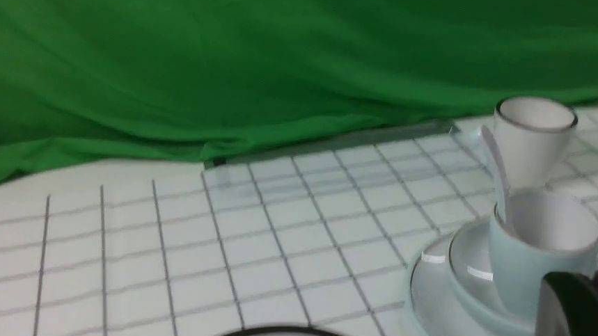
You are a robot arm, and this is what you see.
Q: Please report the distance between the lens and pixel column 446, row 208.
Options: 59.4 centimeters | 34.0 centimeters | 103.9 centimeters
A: 59.4 centimeters
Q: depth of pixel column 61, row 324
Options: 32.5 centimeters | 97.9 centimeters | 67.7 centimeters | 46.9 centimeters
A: 46.9 centimeters
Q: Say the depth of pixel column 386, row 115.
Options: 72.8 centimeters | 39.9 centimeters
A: 72.8 centimeters
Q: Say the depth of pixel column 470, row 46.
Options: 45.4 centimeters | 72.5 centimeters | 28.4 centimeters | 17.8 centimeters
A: 72.5 centimeters
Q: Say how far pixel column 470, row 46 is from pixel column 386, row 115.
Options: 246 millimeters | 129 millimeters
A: 129 millimeters
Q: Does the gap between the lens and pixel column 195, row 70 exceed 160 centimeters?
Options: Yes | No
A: No
